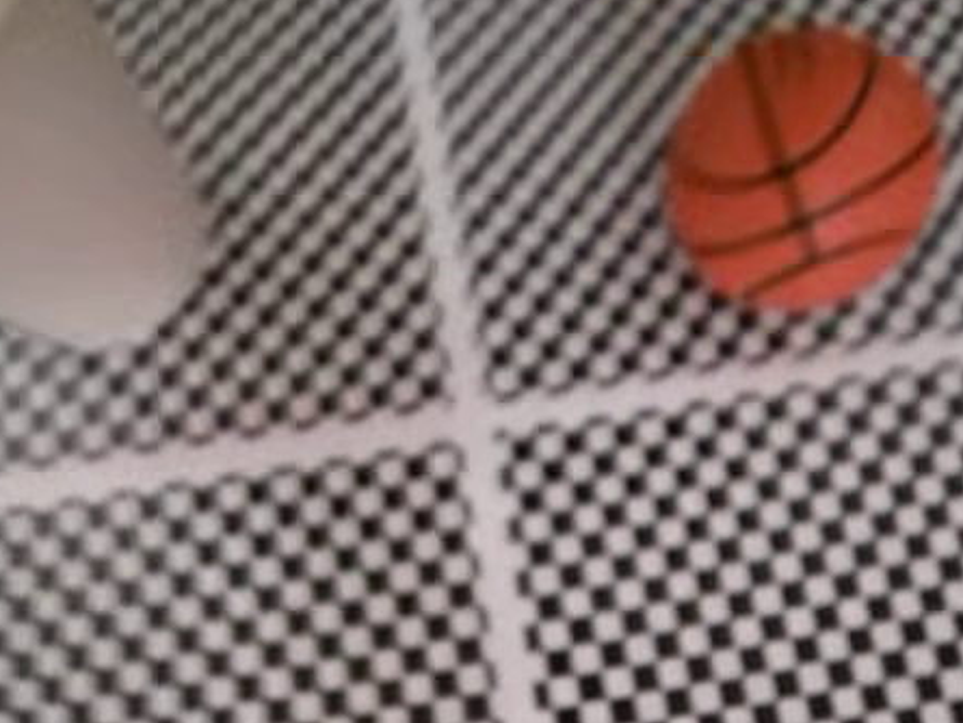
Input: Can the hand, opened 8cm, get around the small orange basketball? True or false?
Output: true
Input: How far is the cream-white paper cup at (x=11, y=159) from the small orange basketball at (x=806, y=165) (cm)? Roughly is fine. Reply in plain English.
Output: roughly 14cm
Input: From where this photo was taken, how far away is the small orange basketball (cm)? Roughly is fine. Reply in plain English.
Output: I'd estimate 14cm.
